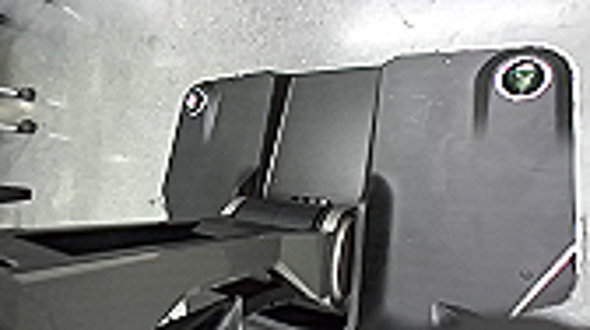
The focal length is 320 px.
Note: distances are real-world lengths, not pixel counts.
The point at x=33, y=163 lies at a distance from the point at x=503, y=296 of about 1.804 meters.
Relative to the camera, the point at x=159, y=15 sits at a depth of 1.152 meters.
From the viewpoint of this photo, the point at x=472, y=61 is 0.421 meters away.
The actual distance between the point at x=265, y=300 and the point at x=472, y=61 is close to 0.394 meters.
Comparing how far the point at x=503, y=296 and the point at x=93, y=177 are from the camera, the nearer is the point at x=503, y=296.
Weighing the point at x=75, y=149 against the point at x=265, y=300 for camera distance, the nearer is the point at x=265, y=300.
